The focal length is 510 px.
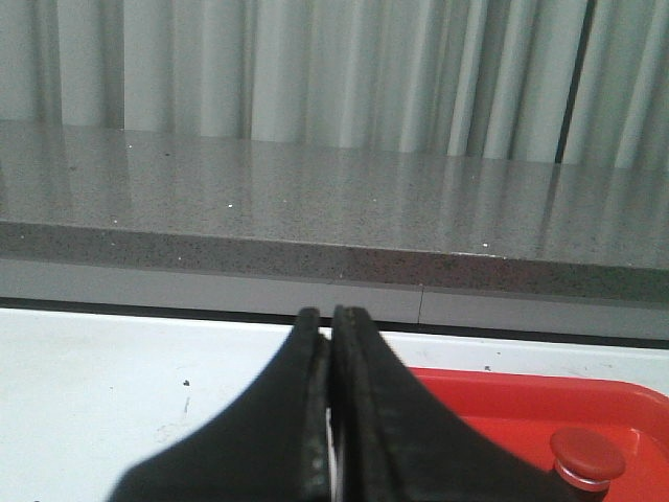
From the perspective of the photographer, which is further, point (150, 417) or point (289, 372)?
point (150, 417)

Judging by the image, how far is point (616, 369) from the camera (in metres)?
0.519

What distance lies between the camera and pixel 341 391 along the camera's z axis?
9.8cm

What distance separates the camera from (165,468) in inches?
2.33

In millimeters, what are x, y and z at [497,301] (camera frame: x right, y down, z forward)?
(173, 79, 551)

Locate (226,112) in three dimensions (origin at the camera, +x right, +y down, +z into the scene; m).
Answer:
(-0.220, -0.233, 1.039)

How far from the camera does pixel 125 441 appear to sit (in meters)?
0.373

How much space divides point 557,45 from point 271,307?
0.759m

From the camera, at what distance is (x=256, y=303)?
0.556 metres

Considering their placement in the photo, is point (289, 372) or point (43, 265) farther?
point (43, 265)

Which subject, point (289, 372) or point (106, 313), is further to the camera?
point (106, 313)

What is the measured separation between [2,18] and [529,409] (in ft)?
3.638

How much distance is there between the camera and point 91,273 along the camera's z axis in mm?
542

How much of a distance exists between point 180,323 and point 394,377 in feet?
1.621

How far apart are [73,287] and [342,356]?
1.727 feet

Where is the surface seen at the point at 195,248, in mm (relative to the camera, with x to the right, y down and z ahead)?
(-143, 21, 527)

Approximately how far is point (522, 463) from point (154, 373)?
0.443 meters

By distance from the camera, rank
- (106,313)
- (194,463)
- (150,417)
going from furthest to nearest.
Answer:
(106,313) > (150,417) > (194,463)

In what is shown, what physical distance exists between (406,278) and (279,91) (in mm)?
610

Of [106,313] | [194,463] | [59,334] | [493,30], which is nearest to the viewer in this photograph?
[194,463]

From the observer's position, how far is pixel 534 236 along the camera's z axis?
60.1cm

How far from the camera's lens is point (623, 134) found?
3.497 ft

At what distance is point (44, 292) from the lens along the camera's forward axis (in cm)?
55.0
